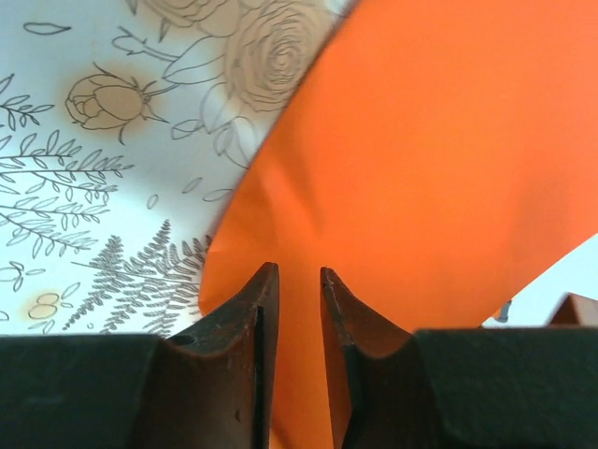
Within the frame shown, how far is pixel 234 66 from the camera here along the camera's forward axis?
0.377 feet

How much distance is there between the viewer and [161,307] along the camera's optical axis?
0.174m

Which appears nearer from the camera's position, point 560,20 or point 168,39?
point 168,39

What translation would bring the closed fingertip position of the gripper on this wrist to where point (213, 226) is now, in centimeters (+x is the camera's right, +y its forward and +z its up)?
(-3.7, 1.0, 1.8)

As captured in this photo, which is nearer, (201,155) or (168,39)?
(168,39)

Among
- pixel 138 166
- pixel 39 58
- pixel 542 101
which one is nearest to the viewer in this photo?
pixel 39 58

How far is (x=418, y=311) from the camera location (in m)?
0.169

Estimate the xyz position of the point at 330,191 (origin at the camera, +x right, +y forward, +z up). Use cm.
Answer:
(1.4, 15.1, 1.4)

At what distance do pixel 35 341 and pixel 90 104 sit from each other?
82 millimetres

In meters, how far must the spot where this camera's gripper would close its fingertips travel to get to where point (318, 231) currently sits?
0.020

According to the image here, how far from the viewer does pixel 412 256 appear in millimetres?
163

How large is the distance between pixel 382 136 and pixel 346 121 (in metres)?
0.016

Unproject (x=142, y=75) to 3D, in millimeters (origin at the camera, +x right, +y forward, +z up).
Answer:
(-42, 100, 41)

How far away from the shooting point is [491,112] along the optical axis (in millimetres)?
143

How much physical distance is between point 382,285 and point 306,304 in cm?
3.6

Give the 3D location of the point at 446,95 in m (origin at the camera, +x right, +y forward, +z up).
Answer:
(0.058, 0.139, 0.049)

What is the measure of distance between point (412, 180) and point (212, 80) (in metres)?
0.087

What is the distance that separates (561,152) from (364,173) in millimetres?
80

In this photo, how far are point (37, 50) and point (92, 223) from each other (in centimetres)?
5.6

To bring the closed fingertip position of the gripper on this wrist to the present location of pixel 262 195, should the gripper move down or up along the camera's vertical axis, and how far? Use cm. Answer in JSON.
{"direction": "up", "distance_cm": 3.1}

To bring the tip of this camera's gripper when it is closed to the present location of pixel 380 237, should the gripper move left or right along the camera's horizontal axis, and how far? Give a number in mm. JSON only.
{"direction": "right", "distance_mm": 36}

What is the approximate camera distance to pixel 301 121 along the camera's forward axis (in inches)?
5.58

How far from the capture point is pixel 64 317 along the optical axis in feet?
0.462

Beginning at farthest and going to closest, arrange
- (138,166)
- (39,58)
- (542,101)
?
(542,101) → (138,166) → (39,58)

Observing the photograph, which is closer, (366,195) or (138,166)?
(138,166)

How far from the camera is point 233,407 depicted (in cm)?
6.1

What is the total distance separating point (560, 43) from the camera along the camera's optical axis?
5.27 inches
